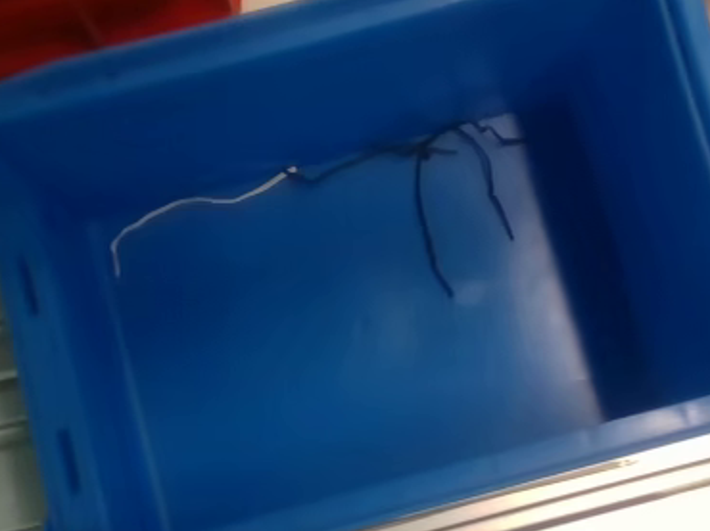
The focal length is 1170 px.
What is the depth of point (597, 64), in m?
0.411
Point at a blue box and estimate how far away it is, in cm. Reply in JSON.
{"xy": [384, 253], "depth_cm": 44.9}
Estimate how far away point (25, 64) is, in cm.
44.9
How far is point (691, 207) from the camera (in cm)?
35.7
